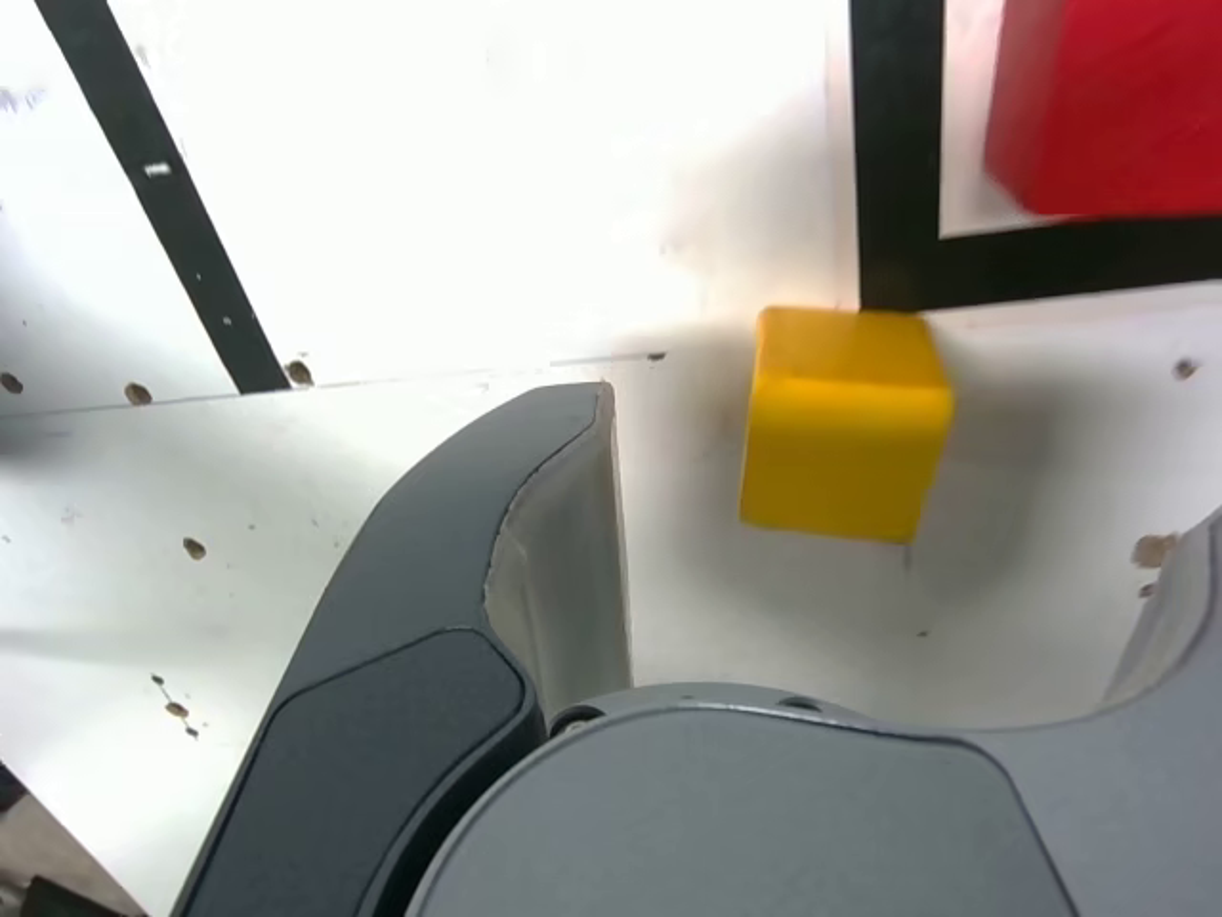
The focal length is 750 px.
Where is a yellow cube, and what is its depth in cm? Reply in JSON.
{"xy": [844, 423], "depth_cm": 14.9}
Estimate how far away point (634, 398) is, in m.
0.210
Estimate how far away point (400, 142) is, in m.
0.184
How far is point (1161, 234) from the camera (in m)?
0.161
